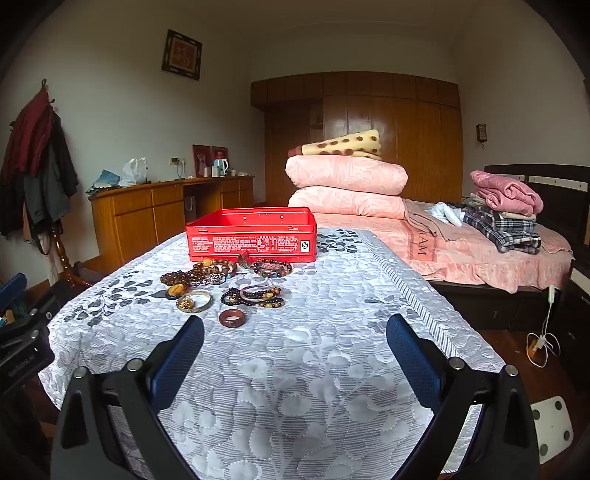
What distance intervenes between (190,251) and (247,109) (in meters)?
3.968

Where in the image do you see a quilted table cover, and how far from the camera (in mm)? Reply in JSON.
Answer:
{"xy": [295, 369], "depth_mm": 167}

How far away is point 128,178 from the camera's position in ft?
4.567

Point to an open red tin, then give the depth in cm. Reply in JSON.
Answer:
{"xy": [253, 236], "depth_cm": 38.6}

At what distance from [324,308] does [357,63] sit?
4096 millimetres

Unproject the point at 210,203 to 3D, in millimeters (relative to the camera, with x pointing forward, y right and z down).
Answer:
(2462, -987, -562)

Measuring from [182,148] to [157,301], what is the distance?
104.10 inches

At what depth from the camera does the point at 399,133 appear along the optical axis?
2.886 meters

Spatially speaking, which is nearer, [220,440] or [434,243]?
[220,440]

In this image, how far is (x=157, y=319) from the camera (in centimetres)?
22.1

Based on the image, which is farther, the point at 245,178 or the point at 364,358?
the point at 245,178

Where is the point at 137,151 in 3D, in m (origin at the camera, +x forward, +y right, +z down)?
(1.676, -1.550, -0.982)

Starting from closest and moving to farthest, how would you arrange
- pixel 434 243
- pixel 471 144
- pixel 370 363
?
pixel 370 363
pixel 434 243
pixel 471 144

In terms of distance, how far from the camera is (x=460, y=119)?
7.926 feet

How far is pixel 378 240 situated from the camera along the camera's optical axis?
53.7 cm

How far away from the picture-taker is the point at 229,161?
3211mm

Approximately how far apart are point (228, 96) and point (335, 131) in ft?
5.890

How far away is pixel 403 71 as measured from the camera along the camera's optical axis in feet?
8.111

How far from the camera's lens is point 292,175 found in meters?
1.184
